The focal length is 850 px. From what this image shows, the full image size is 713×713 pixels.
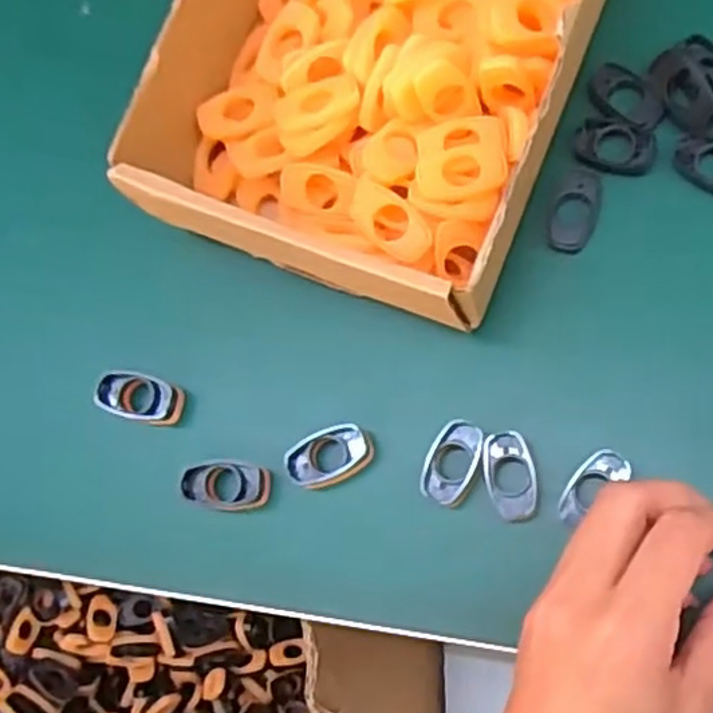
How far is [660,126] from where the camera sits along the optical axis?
12.76 inches

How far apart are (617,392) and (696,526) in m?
0.088

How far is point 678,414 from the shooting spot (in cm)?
31.8

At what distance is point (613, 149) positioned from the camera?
1.074ft

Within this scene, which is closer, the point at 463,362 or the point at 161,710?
the point at 463,362

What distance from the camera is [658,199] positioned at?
0.321 meters

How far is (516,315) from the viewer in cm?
33.2

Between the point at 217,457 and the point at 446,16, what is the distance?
19.2 centimetres

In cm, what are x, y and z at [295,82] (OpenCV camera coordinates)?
(-2.0, -10.2, 34.2)

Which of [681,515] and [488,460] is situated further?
[488,460]

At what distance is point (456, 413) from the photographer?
0.334 meters

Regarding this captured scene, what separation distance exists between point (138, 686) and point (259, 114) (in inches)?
17.71

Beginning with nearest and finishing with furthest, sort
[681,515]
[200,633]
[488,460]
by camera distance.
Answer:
1. [681,515]
2. [488,460]
3. [200,633]

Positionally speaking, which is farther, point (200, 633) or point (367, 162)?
point (200, 633)

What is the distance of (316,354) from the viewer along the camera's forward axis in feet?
1.142

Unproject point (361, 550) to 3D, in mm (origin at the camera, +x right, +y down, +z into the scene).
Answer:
(3, 77, 330)

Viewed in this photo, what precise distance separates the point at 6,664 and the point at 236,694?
15.6 cm

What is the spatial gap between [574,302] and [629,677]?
6.05 inches

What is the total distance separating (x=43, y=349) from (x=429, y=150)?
0.641 ft

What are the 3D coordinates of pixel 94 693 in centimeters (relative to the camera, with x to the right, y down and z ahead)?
(-18.6, 24.7, 63.2)

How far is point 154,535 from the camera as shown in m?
0.345

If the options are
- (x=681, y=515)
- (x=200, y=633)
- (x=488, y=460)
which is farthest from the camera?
(x=200, y=633)

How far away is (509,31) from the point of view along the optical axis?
1.034 ft
